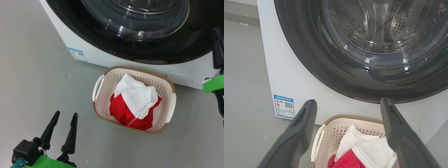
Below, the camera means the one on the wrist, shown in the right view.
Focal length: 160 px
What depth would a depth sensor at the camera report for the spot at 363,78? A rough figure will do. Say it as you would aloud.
forty-four centimetres
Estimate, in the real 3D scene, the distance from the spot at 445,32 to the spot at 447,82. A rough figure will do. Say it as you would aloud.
twelve centimetres
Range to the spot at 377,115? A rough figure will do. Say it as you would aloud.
fifty-one centimetres
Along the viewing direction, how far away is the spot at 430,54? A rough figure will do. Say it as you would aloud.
thirty-nine centimetres
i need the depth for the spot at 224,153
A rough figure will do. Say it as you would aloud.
forty-eight centimetres
